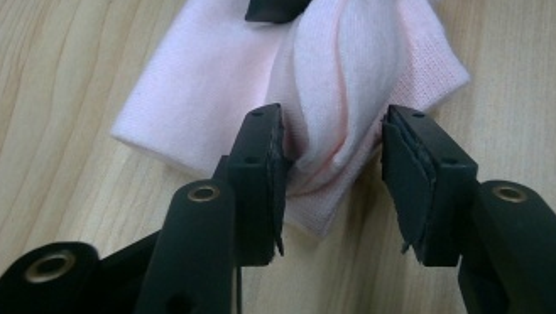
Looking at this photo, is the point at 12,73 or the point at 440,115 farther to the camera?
the point at 12,73

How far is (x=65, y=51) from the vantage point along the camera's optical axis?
158 mm

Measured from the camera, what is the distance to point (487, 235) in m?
0.056

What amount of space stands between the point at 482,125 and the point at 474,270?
6.4cm

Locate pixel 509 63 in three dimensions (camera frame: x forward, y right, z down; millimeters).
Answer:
(116, 78, -32)

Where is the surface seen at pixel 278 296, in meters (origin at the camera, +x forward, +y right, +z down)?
(0.107, 0.000, 0.040)

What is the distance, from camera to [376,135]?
92 millimetres

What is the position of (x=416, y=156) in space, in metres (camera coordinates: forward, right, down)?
(0.071, 0.028, 0.000)

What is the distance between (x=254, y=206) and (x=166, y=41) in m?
0.060

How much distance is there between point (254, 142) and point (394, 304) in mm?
62

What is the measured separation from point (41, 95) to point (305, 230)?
11.9cm

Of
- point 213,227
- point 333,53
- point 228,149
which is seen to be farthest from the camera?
point 228,149

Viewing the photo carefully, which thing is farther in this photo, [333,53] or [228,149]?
[228,149]

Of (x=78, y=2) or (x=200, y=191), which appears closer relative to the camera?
(x=200, y=191)

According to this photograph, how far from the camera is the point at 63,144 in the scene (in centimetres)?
14.1

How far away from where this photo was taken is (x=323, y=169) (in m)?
0.089

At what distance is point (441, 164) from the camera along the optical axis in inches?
2.46

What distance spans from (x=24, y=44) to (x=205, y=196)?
147mm

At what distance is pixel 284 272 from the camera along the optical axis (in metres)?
0.109

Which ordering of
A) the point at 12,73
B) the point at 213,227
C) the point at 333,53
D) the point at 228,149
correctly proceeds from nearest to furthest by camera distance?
the point at 213,227 → the point at 333,53 → the point at 228,149 → the point at 12,73

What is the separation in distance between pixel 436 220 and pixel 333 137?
0.029 metres

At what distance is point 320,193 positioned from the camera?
0.097 m

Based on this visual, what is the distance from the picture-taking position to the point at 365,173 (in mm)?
113
